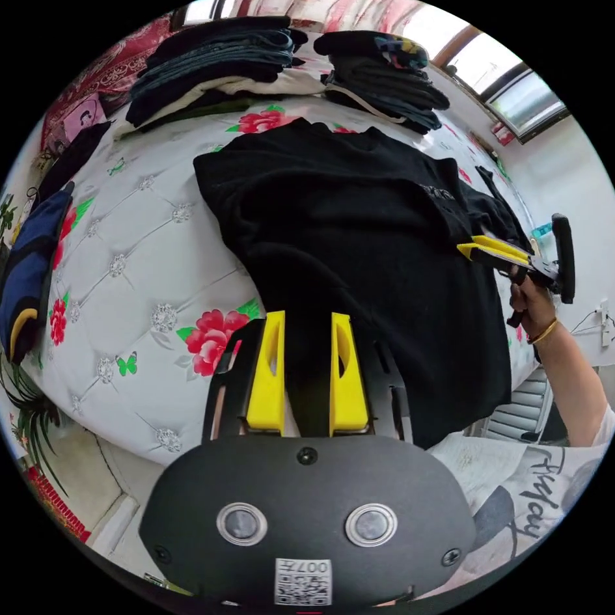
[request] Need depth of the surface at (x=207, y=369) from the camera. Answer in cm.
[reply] 14.6 centimetres.
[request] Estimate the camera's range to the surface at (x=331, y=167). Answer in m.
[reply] 0.208 metres, roughly.
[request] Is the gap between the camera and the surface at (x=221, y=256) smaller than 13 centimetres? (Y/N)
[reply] N
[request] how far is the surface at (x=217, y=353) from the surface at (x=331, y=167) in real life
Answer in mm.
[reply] 265 millimetres
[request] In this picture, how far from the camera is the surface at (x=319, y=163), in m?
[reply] Approximately 0.208 metres.
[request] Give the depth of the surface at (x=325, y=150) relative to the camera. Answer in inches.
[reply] Somewhere near 8.2 inches.
